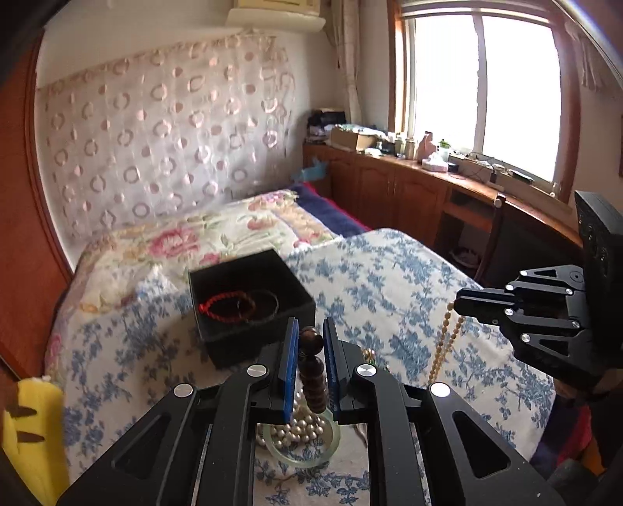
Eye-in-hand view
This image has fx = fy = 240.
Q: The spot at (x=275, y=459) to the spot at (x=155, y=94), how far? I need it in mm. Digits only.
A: 2189
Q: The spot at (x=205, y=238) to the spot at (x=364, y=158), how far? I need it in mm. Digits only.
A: 1232
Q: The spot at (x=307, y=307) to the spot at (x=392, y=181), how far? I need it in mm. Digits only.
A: 1462
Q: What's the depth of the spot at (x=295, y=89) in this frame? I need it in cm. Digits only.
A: 180.4
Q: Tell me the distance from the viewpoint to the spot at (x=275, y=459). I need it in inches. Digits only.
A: 6.5
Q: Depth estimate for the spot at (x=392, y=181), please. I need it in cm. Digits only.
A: 146.8
